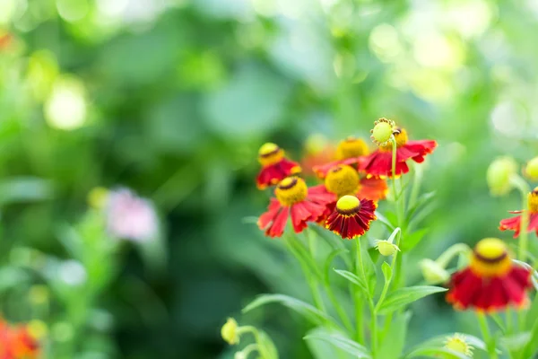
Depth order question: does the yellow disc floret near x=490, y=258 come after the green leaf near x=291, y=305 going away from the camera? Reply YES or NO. NO
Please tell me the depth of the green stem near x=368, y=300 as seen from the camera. Roughly 20.2 in.
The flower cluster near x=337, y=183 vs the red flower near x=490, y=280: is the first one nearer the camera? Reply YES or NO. NO
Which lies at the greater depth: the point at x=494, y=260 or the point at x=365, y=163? The point at x=365, y=163 is farther.
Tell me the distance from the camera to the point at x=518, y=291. It's roughly 17.6 in from the lens.
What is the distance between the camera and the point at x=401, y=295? About 20.3 in.
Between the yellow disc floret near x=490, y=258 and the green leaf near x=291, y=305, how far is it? I get 5.7 in.
